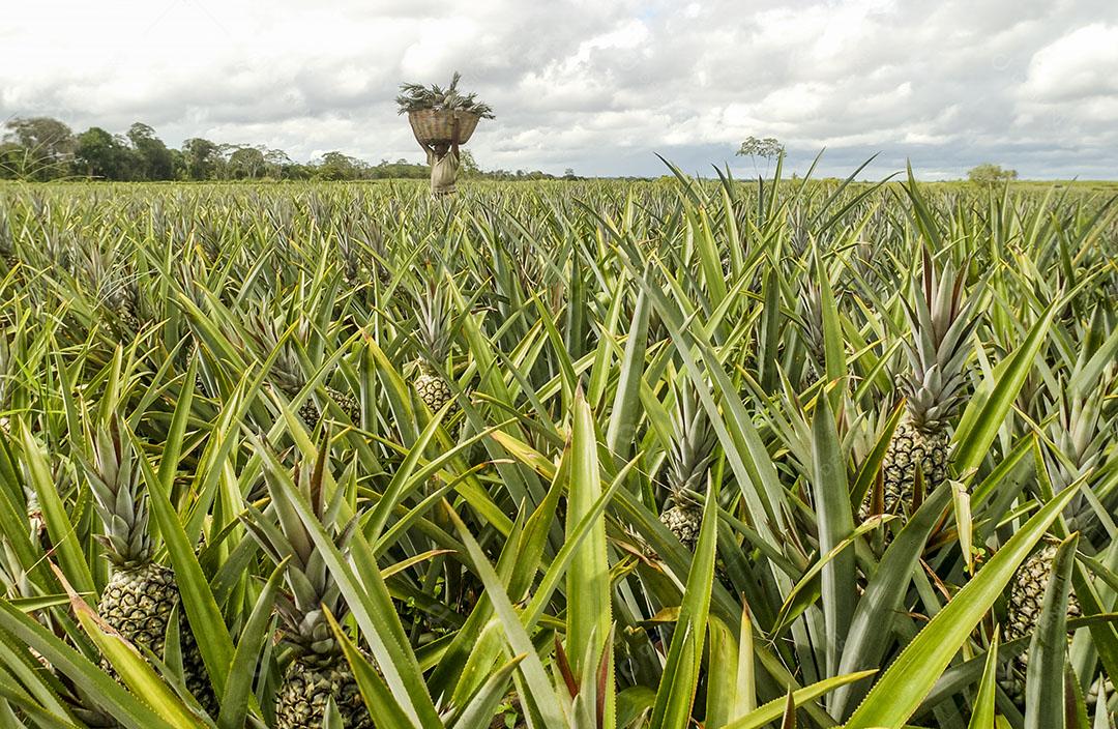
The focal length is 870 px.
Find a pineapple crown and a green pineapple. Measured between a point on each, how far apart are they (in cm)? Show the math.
Pineapple crown: at (303, 551), depth ≈ 86.6 cm
Green pineapple: at (135, 562), depth ≈ 105.3 cm
Gap across the image ≈ 26.5 cm
Depth gap = 105.3 - 86.6 = 18.7 cm
Distance = sqrt(gap across the image^2 + depth gap^2) = sqrt(26.5^2 + 18.7^2) = 32.4 cm
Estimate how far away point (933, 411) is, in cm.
130.9
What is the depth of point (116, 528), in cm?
103.4
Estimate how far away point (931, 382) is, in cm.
132.0
